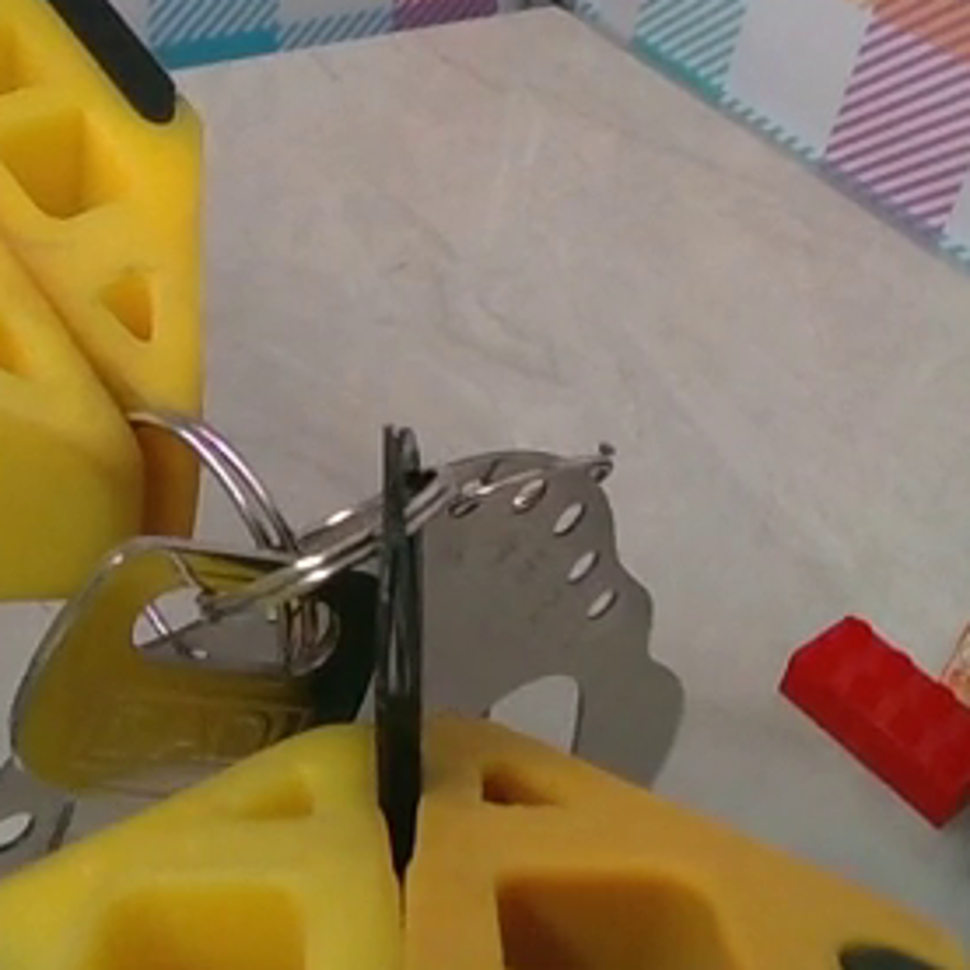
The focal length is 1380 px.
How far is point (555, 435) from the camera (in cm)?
55.5
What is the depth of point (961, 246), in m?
0.726
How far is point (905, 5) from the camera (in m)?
0.725
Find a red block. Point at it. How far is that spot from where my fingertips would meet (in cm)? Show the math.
Where the fingertips would meet: at (401, 807), depth ≈ 9.3 cm
Red block: at (852, 684), depth ≈ 43.7 cm
Ahead = object depth − fingertip depth = 43.7 − 9.3 = 34.4 cm
Right of the fingertips ≈ 14.9 cm
Down from the fingertips ≈ 9.1 cm
Distance = √(ahead² + right² + down²) = √(34.4² + 14.9² + 9.1²) = 38.6 cm
